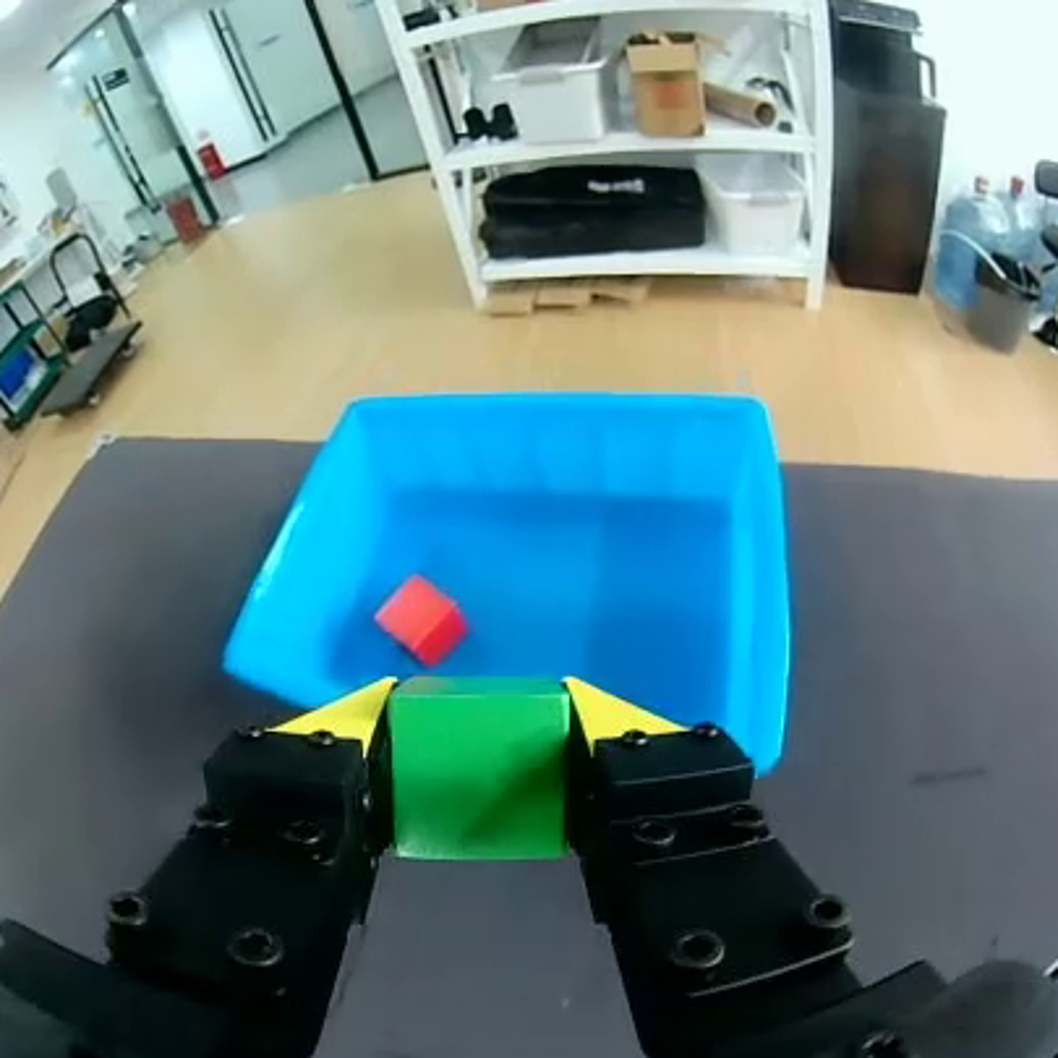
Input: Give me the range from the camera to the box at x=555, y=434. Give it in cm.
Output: 28.5 centimeters
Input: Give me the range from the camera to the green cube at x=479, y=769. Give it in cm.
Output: 8.9 centimeters
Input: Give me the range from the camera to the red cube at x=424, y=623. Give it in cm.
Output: 25.5 centimeters
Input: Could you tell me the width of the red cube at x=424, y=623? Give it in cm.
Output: 4.0 centimeters
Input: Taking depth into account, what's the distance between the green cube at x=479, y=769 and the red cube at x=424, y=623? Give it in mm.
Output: 169 millimeters
